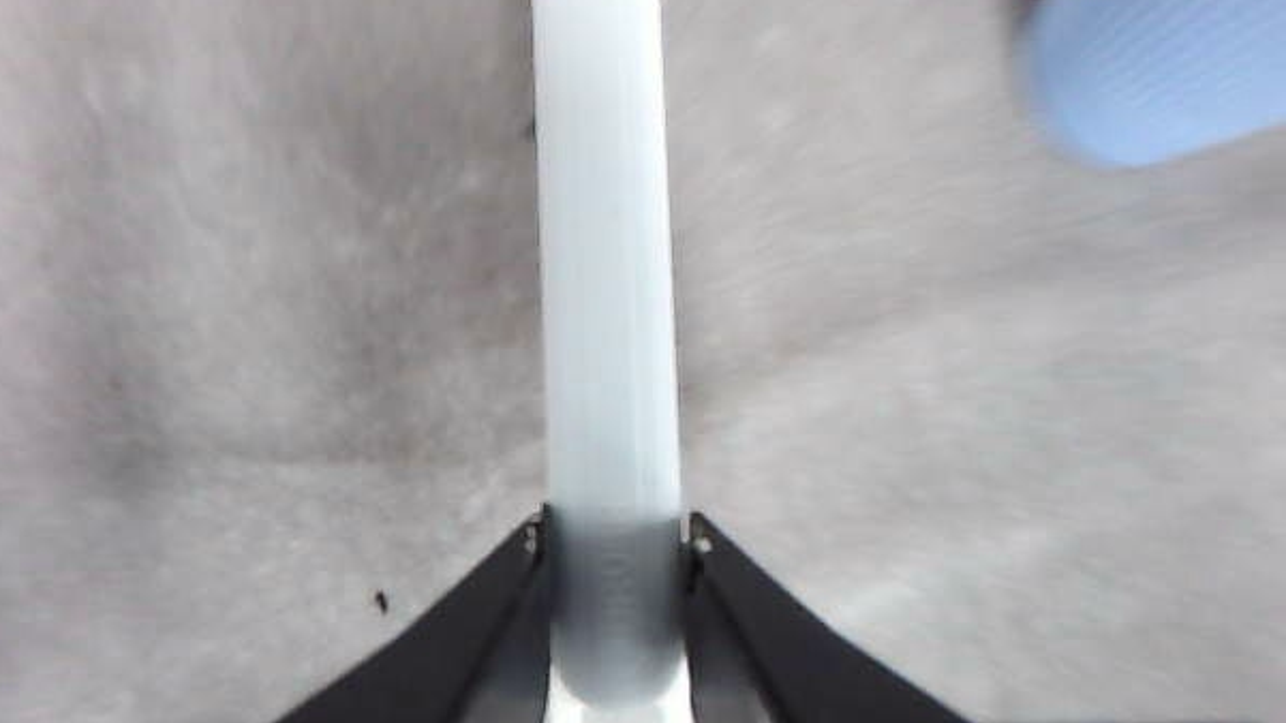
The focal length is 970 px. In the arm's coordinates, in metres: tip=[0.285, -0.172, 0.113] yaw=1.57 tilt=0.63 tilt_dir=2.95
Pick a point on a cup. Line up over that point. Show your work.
Cup: at (1167, 18)
Going straight down, the gripper lands at: (617, 546)
Gap right in the picture ≈ 0.125 m
Gap up in the picture ≈ 0.114 m
Picture right, in the arm's axes = (cos(yaw), sin(yaw)) = (cos(1.57), sin(1.57)) = (0.001, 1.000)
Picture up, in the arm's axes = (-sin(yaw), cos(yaw)) = (-1.000, 0.001)
Move = gap right * picture right + gap up * picture up = 0.125 * (0.001, 1.000) + 0.114 * (-1.000, 0.001) = (-0.114, 0.125) m
New position = tip + move = (0.285, -0.172) + (-0.114, 0.125) = (0.171, -0.047) m
Distance to move = sqrt((-0.114)^2 + 0.125^2) = 0.169 m
Lined up already (within 0.02 m)? 0.169 >= 0.02, so no
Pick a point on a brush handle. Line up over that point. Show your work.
Brush handle: at (606, 262)
Going straight down, the gripper lands at: (617, 546)
Gap right in the picture ≈ -0.004 m
Gap up in the picture ≈ 0.034 m
Picture right, in the arm's axes = (cos(yaw), sin(yaw)) = (cos(1.57), sin(1.57)) = (0.001, 1.000)
Picture up, in the arm's axes = (-sin(yaw), cos(yaw)) = (-1.000, 0.001)
Move = gap right * picture right + gap up * picture up = -0.004 * (0.001, 1.000) + 0.034 * (-1.000, 0.001) = (-0.034, -0.004) m
New position = tip + move = (0.285, -0.172) + (-0.034, -0.004) = (0.251, -0.176) m
Distance to move = sqrt((-0.034)^2 + (-0.004)^2) = 0.034 m
Lined up already (within 0.02 m)? 0.034 >= 0.02, so no
